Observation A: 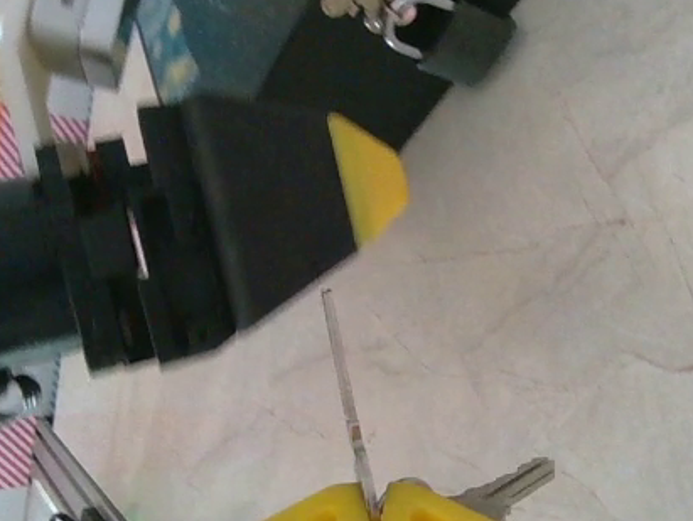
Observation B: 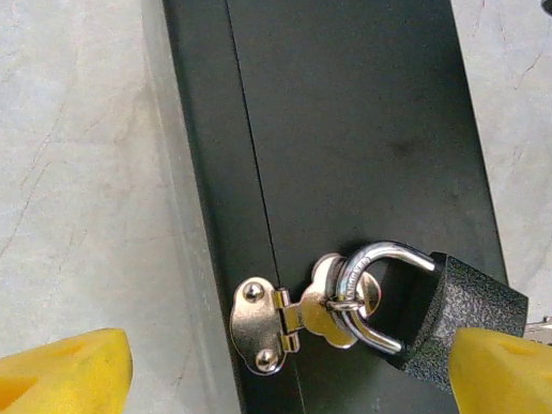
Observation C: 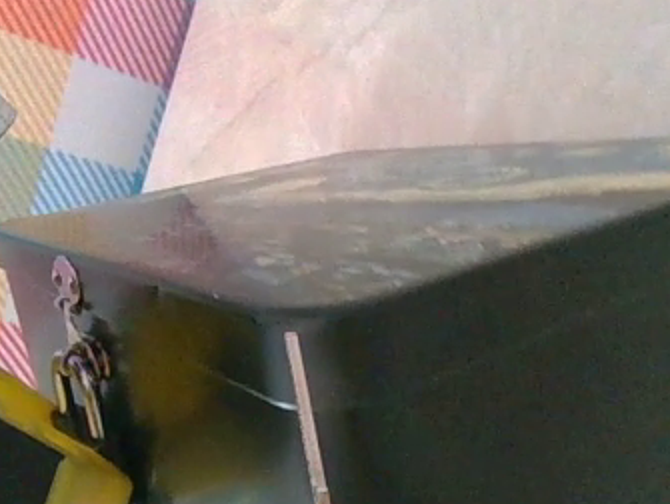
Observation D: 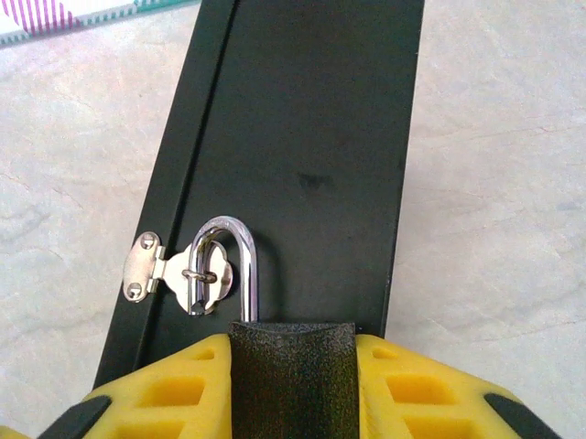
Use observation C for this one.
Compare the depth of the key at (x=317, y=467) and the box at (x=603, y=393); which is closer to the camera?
the key

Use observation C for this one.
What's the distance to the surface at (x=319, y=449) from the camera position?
11.1 centimeters

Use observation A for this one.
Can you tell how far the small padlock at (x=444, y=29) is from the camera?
24.8 centimeters

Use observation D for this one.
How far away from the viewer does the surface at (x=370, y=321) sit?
9.3 centimeters

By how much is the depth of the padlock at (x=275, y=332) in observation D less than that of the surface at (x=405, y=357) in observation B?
2.9 centimeters

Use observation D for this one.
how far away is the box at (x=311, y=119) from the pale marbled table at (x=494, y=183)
20.6 centimeters

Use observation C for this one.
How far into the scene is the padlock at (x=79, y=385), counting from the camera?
20.5 centimeters

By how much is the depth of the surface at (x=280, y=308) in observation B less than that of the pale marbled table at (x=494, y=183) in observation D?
16.0 centimeters

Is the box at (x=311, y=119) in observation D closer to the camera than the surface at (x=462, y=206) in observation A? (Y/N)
Y

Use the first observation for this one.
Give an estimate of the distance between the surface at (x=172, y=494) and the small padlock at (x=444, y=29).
38.4 centimeters

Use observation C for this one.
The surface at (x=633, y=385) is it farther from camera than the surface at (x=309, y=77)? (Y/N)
N

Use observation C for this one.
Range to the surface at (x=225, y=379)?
13.1 centimeters

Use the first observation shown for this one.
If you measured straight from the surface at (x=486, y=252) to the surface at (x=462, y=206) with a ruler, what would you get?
2.5 centimeters

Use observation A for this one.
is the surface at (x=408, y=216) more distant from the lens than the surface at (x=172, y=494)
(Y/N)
N

